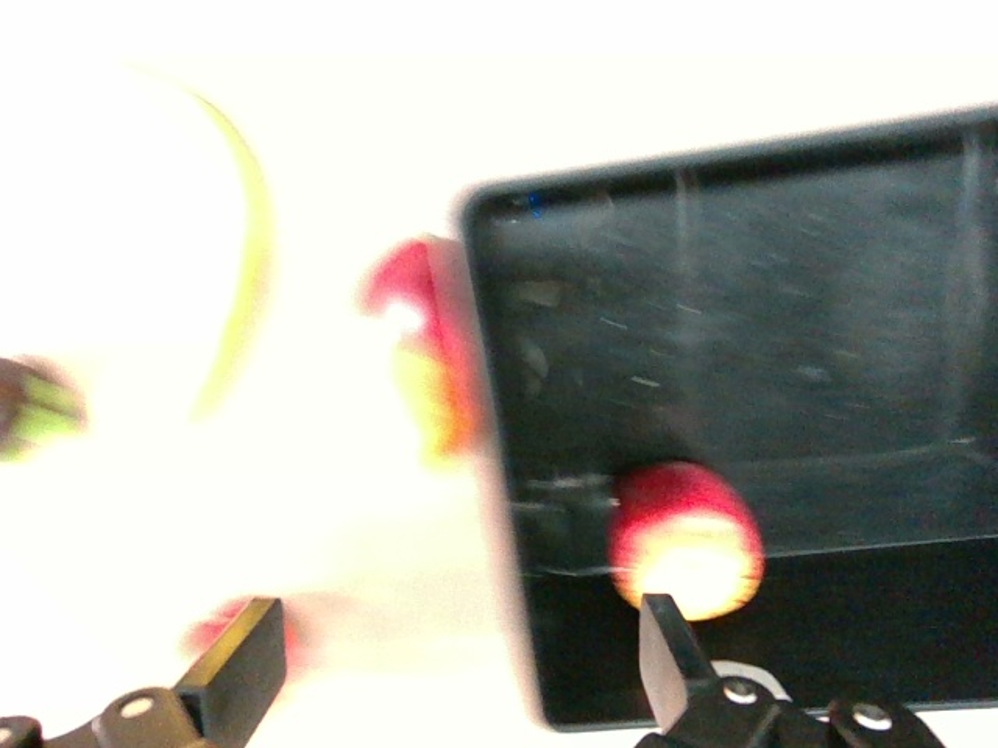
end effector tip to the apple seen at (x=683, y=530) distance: 0.15 meters.
